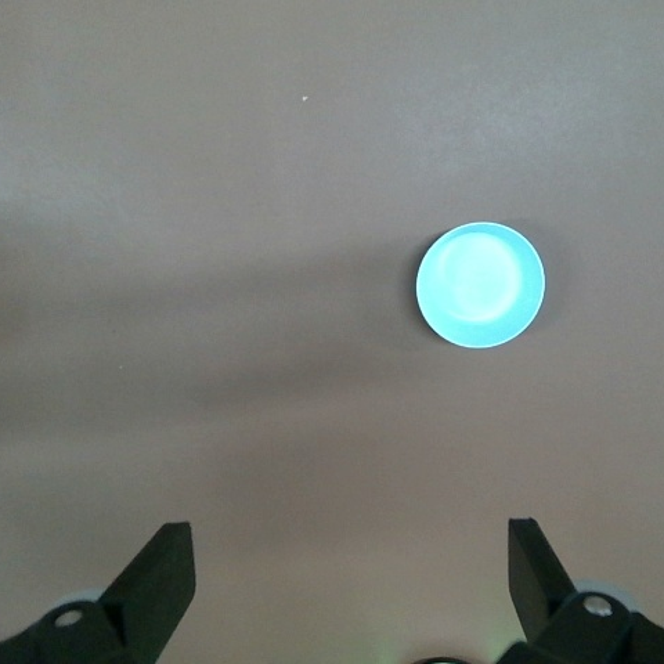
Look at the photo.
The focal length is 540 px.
> how much further does the gripper need to advance to be level with the blue bowl located at (x=480, y=285)
Tell me briefly.
About 37.7 cm.
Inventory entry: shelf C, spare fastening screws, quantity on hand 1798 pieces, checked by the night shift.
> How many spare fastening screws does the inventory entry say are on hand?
The entry says there are 1798 pieces on hand.
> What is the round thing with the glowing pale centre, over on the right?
A small bowl
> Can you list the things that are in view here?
I can see a light blue bowl on a plain greyish surface, with two black gripper fingers at the bottom edge.
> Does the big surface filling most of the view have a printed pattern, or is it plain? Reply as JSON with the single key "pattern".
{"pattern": "plain"}
